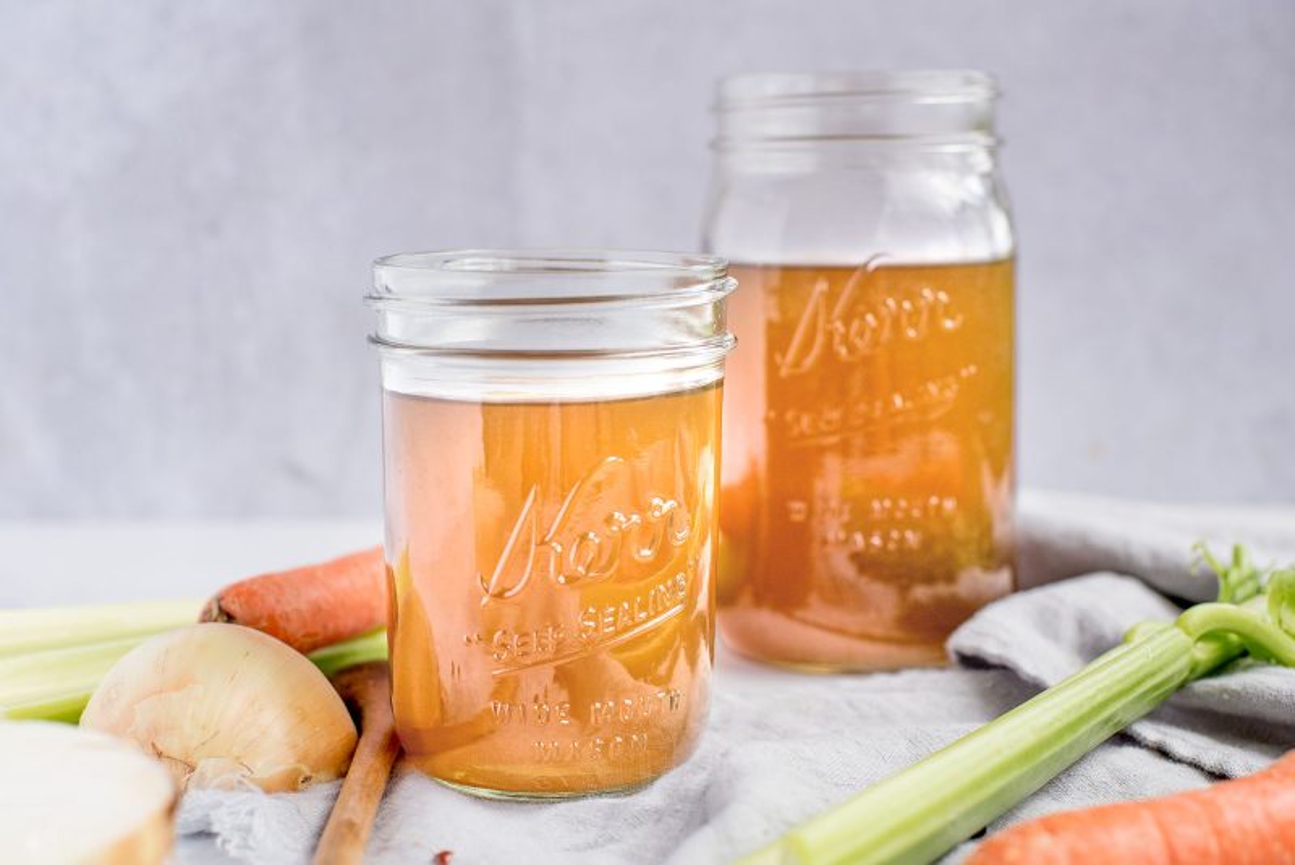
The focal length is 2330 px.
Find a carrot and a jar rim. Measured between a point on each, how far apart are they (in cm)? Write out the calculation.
Carrot: pixel (309, 601), depth ≈ 64.1 cm
Jar rim: pixel (543, 277), depth ≈ 58.5 cm
Gap across the image ≈ 10.8 cm
Depth gap = 64.1 - 58.5 = 5.6 cm
Distance = √(gap across the image² + depth gap²) = √(10.8² + 5.6²) = 12.2 cm
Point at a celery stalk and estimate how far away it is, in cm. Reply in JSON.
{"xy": [352, 651], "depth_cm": 65.8}
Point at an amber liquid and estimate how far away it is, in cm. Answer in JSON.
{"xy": [552, 587], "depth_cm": 55.3}
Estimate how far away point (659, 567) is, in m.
0.566
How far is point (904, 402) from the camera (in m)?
0.647
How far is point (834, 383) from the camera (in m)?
0.647
